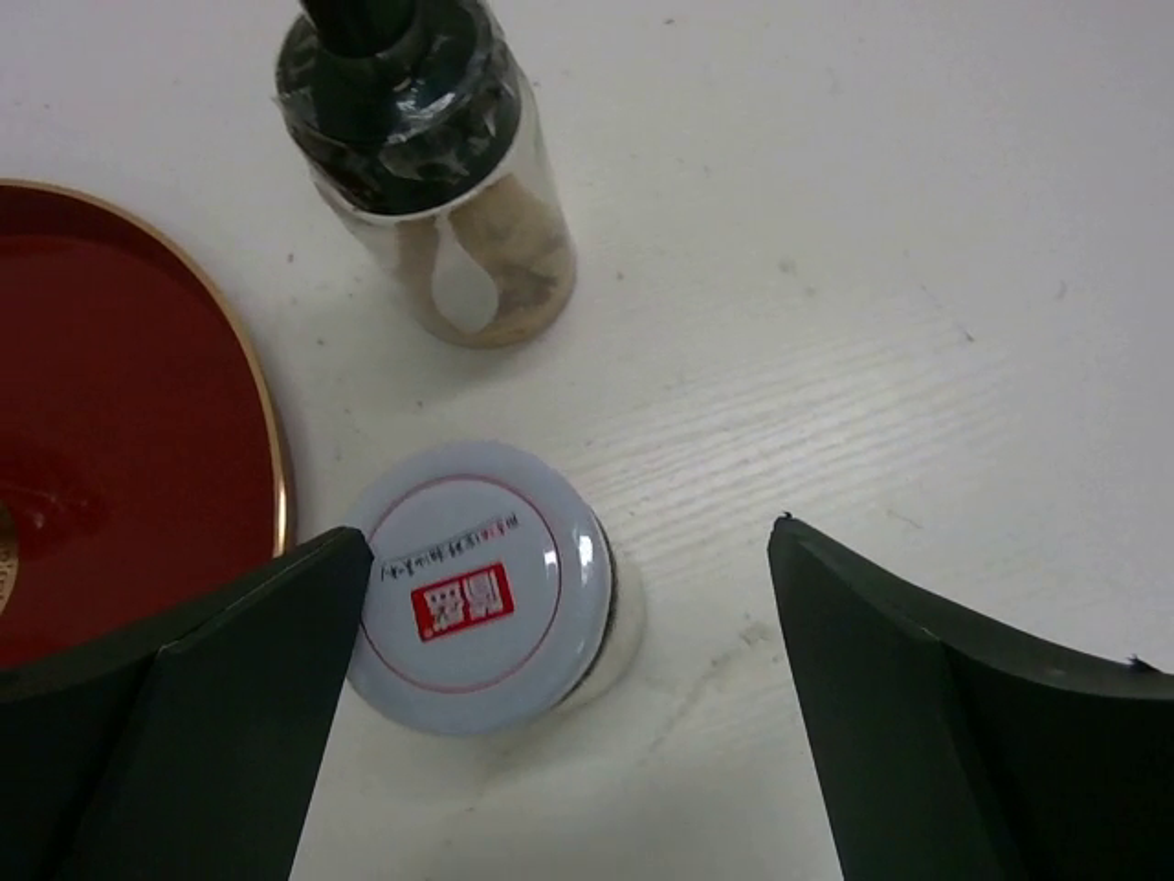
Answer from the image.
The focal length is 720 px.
Estimate the white printed lid seen at (487, 604)'s real width, not how big it looks in the image. Give it in mm.
Approx. 49 mm.
Which is closer to where the photo was taken from, the white printed lid seen at (487, 604) or the red tray seen at (143, 494)?
The white printed lid.
